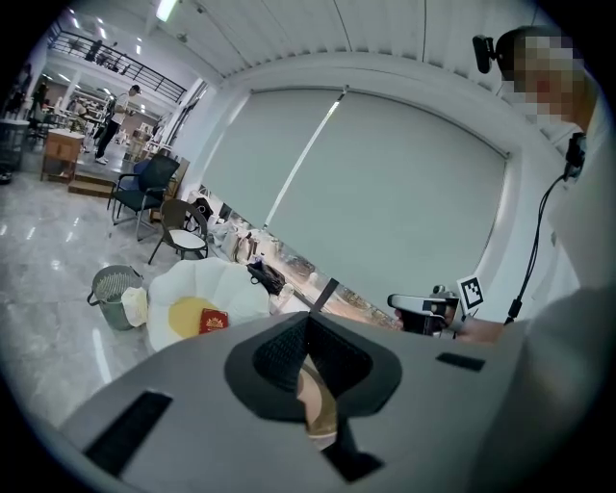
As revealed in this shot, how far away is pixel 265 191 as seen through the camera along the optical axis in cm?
138.6

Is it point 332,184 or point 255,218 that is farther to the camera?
point 255,218

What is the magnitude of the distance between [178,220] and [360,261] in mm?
1715

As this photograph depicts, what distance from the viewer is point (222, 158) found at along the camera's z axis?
5.644 feet

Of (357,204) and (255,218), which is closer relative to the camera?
(357,204)

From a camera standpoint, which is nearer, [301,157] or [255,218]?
[301,157]

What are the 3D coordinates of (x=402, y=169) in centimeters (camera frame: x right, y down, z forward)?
(72.5, -57.2, 92.9)

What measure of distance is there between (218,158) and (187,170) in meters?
0.67

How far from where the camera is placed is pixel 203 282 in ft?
3.03

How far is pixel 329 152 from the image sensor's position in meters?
1.15

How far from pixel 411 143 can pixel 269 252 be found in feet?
5.87

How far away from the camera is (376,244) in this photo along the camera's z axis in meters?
0.99

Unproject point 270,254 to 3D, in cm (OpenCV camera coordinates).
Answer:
(-45.3, 12.8, 170.9)

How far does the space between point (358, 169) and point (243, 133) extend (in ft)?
5.53

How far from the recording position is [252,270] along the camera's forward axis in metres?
1.03

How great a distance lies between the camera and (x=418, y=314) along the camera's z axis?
226 mm

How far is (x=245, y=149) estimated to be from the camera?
154.6 cm
